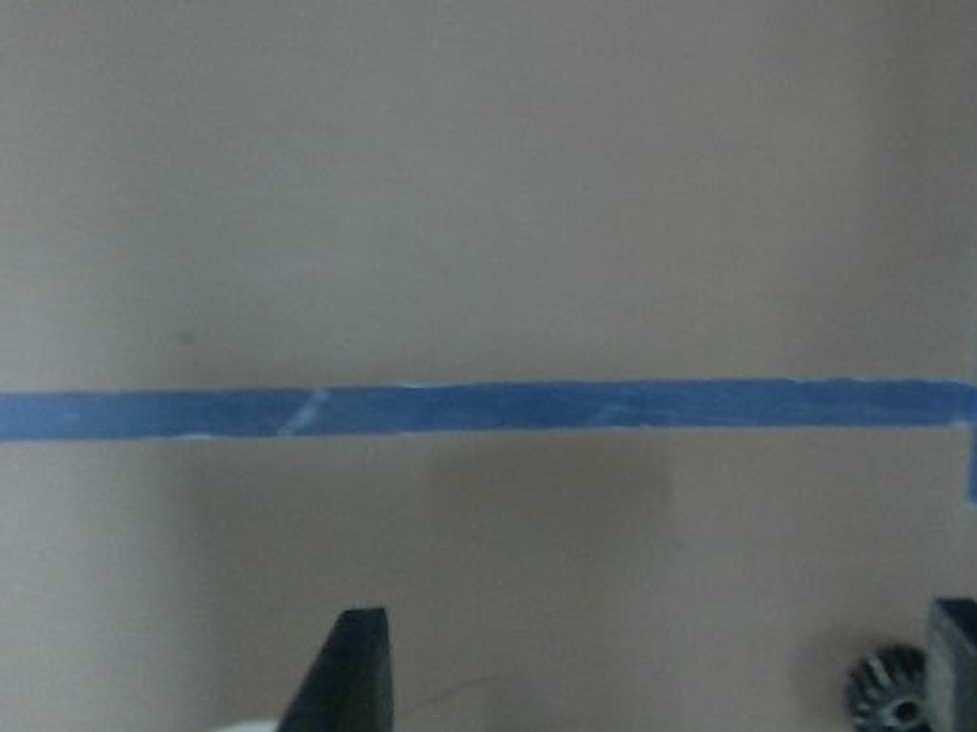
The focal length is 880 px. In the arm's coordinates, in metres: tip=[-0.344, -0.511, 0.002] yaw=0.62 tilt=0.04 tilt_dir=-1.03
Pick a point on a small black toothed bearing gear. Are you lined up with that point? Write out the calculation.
Small black toothed bearing gear: pixel (884, 693)
Where the gripper would land: (648, 607)
Error right in the image ≈ 0.045 m
Error up in the image ≈ -0.018 m
Image right, in the arm's axes = (cos(yaw), sin(yaw)) = (cos(0.62), sin(0.62)) = (0.814, 0.581)
Image up, in the arm's axes = (-sin(yaw), cos(yaw)) = (-0.581, 0.814)
Move = error right * image right + error up * image up = 0.045 * (0.814, 0.581) + (-0.018) * (-0.581, 0.814) = (0.047, 0.011) m
New position = tip + move = (-0.344, -0.511) + (0.047, 0.011) = (-0.297, -0.500) m
Length of the move = sqrt(0.047^2 + 0.011^2) = 0.048 m
Lined up (within 0.02 m)? 0.048 >= 0.02, so no
